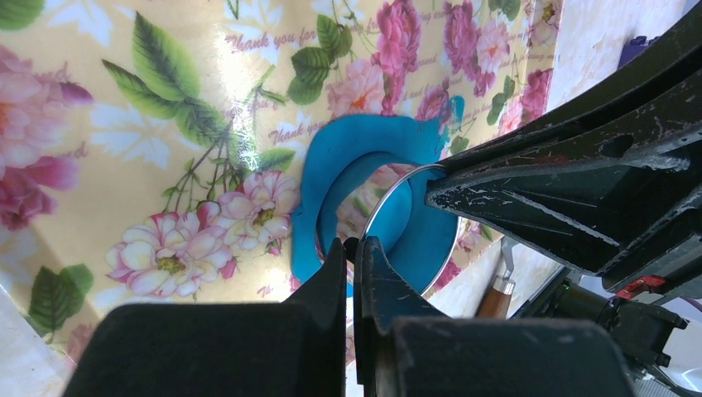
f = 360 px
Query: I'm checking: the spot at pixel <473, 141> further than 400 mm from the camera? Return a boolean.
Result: false
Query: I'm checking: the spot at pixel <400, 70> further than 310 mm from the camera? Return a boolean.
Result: false
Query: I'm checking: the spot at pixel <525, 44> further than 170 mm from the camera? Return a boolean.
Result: true
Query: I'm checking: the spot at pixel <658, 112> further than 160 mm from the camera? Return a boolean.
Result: false
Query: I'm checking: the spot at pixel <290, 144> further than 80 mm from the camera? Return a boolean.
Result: true
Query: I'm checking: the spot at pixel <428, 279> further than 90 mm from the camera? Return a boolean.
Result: true
